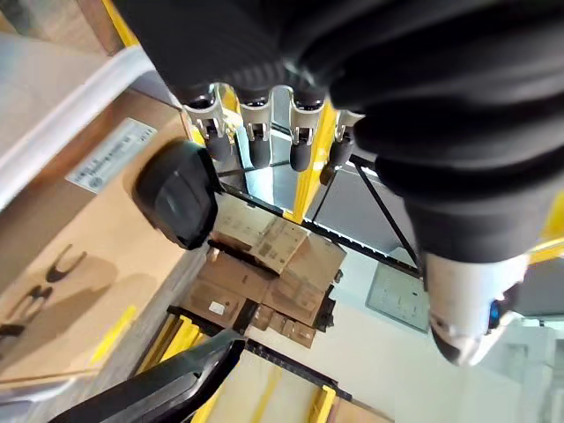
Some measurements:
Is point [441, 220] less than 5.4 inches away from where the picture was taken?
Yes

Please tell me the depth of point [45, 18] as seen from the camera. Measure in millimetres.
About 631 millimetres

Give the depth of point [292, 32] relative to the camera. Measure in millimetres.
About 67 millimetres

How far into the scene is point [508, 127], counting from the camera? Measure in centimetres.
About 7 centimetres

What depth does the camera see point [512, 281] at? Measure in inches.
About 5 inches

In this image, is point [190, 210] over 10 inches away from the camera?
Yes

